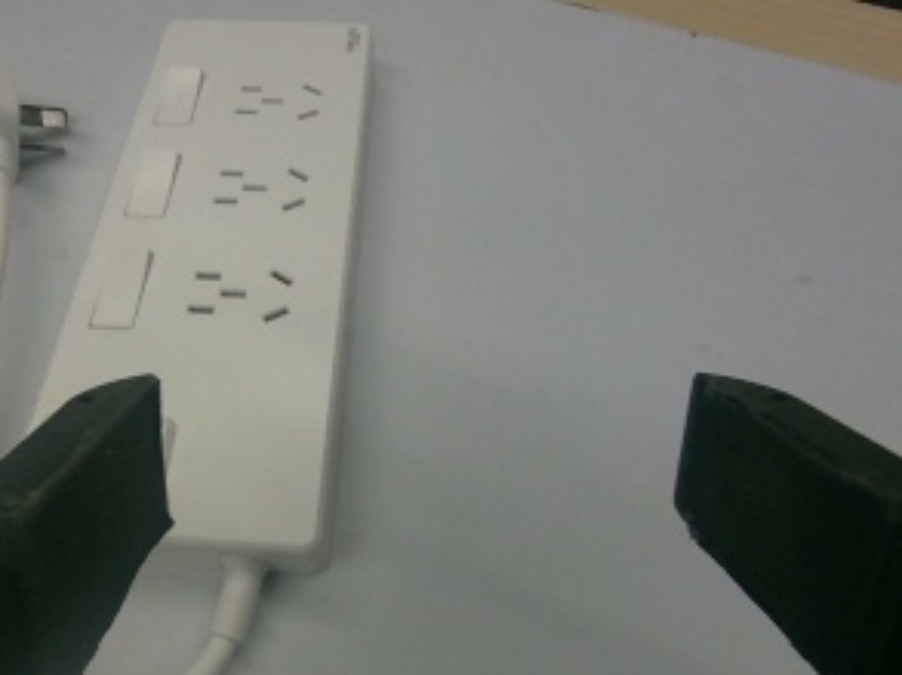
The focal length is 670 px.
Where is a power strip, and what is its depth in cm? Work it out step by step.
Location: (207, 306)
Edge pixels: (82, 278), (346, 300)
Apparent size = √((346 − 82)² + (300 − 278)²) = 265 px
Real size ≈ 8.5 cm
Distance from the camera = focal length × real size / apparent size = 670 × 8.5 / 265 = 21.5 cm
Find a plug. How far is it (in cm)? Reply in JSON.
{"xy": [13, 127], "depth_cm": 24.6}
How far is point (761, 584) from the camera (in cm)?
8.2
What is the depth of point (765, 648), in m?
0.18
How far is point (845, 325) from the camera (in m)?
0.23
